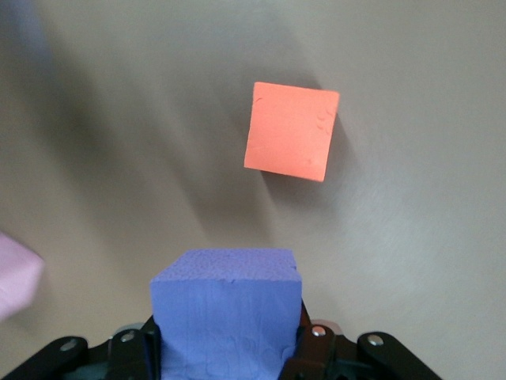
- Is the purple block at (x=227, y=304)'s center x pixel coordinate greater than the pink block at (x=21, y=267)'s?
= yes
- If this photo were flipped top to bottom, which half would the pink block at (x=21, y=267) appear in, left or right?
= left
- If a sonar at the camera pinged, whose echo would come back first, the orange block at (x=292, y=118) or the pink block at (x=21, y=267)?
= the orange block
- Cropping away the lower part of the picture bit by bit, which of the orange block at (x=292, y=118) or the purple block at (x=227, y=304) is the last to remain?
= the orange block
